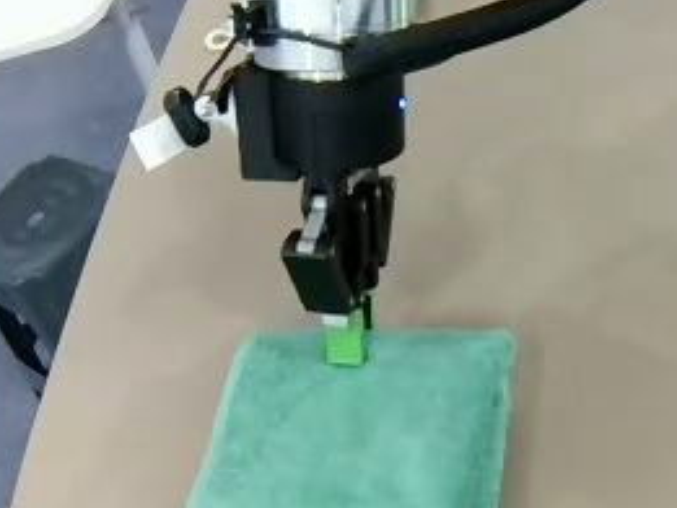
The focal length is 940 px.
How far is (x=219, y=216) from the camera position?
725mm

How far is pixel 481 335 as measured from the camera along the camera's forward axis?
562 millimetres

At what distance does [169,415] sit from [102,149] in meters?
1.885

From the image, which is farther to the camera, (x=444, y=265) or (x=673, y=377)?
(x=444, y=265)

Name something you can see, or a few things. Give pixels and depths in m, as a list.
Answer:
- towel (354, 462): 0.521 m

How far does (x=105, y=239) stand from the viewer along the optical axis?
745mm

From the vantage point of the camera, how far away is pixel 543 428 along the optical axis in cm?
52.4

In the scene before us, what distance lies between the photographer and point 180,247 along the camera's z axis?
0.713 meters

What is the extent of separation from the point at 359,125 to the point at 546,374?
189mm

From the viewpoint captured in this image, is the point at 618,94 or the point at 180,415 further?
the point at 618,94

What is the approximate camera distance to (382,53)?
461 millimetres

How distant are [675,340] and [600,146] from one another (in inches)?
7.37

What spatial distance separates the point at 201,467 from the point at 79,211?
987 mm

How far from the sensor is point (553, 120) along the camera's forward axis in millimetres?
705

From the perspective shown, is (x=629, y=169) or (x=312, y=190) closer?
(x=312, y=190)

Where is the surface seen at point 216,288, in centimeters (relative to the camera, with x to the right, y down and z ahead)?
(-8.8, 2.4, 67.2)

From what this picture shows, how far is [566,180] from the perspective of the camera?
0.657 meters

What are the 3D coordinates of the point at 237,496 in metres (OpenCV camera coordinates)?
(-0.060, 0.137, 0.528)
